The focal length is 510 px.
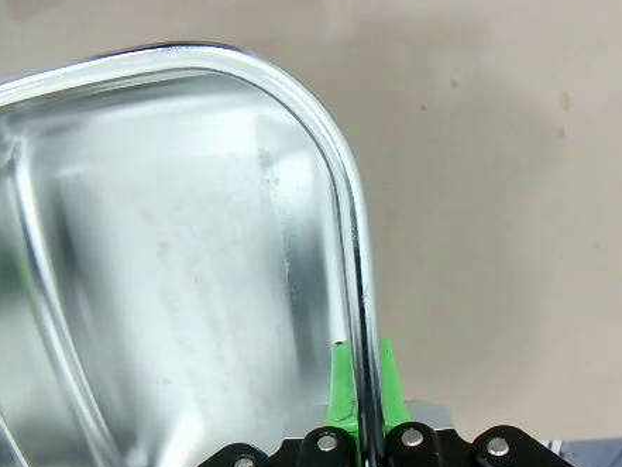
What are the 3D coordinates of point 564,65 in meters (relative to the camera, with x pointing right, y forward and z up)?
(0.167, 0.301, 0.115)

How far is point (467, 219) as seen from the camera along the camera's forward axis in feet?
1.13

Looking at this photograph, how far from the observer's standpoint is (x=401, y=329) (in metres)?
0.38

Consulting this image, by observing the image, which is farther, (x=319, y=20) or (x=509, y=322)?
(x=509, y=322)

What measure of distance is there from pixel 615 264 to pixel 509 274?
0.09 meters

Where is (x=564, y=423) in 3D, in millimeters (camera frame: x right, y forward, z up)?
(216, 379, -163)

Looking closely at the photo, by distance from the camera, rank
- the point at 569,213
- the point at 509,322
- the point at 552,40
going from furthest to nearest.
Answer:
1. the point at 509,322
2. the point at 569,213
3. the point at 552,40

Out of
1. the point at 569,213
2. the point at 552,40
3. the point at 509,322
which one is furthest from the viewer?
the point at 509,322

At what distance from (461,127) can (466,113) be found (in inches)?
0.39

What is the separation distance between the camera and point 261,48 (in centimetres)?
33.1

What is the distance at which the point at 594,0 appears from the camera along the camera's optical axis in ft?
0.93

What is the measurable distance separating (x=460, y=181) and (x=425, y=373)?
0.505 feet

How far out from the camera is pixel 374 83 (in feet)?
1.07

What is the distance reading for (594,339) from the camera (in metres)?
0.35

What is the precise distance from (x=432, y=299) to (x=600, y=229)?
0.14m

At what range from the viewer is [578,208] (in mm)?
327

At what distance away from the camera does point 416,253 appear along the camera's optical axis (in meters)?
0.36

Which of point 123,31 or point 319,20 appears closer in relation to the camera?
point 319,20

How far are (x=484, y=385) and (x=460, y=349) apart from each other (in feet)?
0.14

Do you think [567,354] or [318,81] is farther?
[567,354]

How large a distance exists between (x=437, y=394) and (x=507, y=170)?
0.612ft

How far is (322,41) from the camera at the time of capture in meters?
0.32

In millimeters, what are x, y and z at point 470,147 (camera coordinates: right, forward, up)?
(106, 328, 59)
